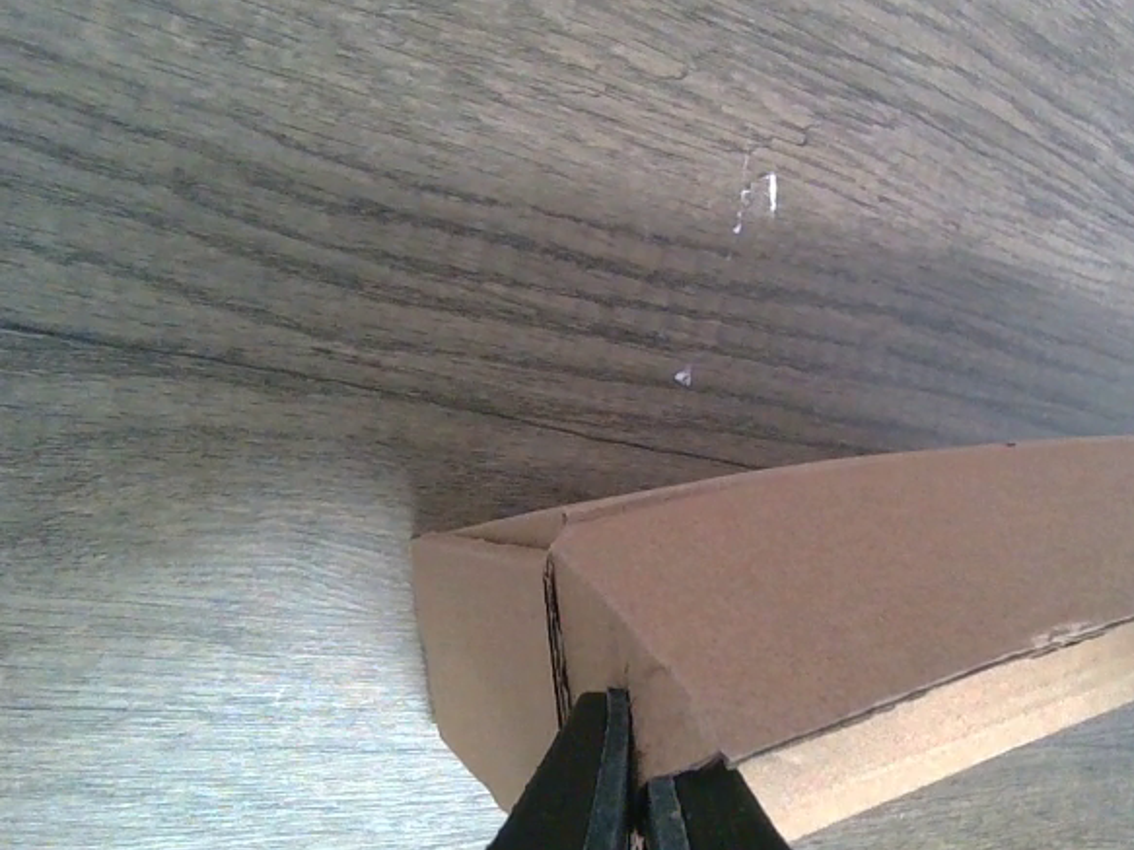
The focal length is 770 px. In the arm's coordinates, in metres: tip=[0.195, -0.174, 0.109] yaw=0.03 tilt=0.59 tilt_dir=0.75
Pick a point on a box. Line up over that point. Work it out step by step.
Box: pixel (852, 627)
Going straight down, the gripper lands at: (556, 672)
Error right in the image ≈ 0.025 m
Error up in the image ≈ 0.013 m
Image right, in the arm's axes = (cos(yaw), sin(yaw)) = (cos(0.03), sin(0.03)) = (1.000, 0.030)
Image up, in the arm's axes = (-sin(yaw), cos(yaw)) = (-0.030, 1.000)
Move = error right × image right + error up × image up = 0.025 × (1.000, 0.030) + 0.013 × (-0.030, 1.000) = (0.025, 0.014) m
Goal = tip + move = (0.195, -0.174) + (0.025, 0.014) = (0.220, -0.160) m
Distance to move = √(0.025² + 0.014²) = 0.029 m
Already lined up (within 0.02 m)? 0.029 ≥ 0.02, so no
